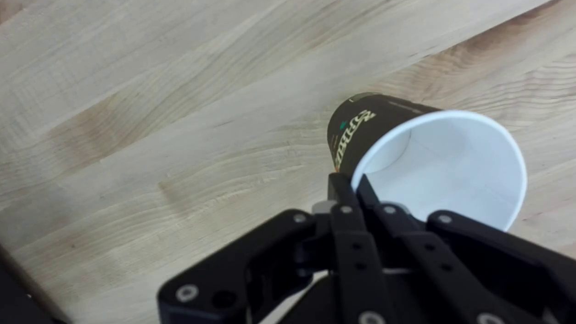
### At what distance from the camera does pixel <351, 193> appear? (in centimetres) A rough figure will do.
14 cm

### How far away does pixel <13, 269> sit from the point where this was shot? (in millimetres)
368 mm

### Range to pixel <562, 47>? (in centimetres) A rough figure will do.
24 cm

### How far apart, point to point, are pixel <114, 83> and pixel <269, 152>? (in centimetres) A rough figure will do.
14 cm

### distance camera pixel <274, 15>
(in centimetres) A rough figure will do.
25 cm

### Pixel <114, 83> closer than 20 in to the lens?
Yes

